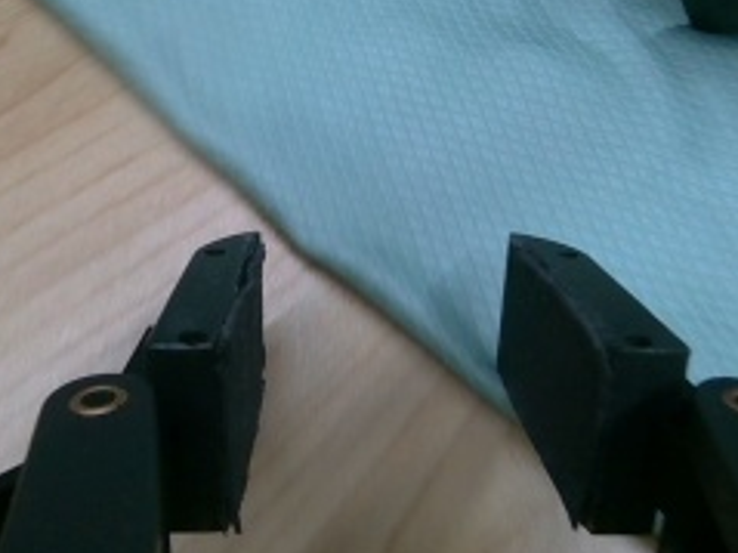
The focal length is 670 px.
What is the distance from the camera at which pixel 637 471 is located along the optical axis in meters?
0.07

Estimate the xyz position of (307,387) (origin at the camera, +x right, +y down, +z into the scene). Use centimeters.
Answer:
(-1.0, 1.8, 11.0)

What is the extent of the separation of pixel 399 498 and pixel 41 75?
4.22 inches

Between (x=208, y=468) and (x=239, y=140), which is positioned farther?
(x=239, y=140)

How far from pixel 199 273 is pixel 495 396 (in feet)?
0.18

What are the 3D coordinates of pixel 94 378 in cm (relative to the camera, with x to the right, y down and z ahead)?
(-2.9, 1.1, 6.9)

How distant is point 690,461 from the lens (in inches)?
2.69

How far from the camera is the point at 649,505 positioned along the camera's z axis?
7.5 centimetres

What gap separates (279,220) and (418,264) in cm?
2.6

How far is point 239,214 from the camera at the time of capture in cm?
12.2

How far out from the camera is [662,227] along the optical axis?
12.9 centimetres

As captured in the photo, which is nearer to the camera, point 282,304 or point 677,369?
point 677,369

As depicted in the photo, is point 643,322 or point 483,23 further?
point 483,23

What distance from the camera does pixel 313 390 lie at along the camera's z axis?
0.359 feet

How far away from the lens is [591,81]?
14.1 centimetres

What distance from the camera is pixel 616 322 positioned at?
0.245 ft

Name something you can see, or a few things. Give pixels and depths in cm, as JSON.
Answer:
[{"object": "cloth", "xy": [591, 81], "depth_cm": 14.1}]
